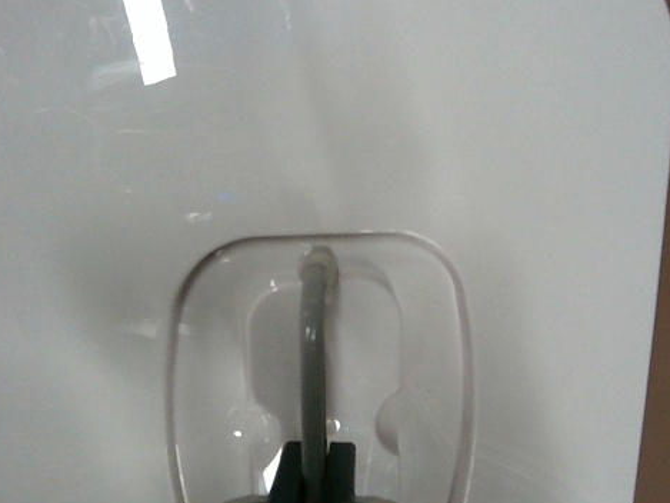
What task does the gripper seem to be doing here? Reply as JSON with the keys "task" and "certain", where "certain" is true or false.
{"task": "reaching for or gripping the thin grey handle", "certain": false}
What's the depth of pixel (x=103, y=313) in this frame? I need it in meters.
about 0.186 m
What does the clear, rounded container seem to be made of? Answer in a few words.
Clear plastic, by the look of it
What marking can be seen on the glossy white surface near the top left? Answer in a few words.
A bright white light reflection
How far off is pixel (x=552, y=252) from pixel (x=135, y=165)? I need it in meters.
about 0.142 m
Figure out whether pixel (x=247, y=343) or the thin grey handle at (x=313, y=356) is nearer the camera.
the thin grey handle at (x=313, y=356)
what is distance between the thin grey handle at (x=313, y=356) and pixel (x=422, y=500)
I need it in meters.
about 0.092 m
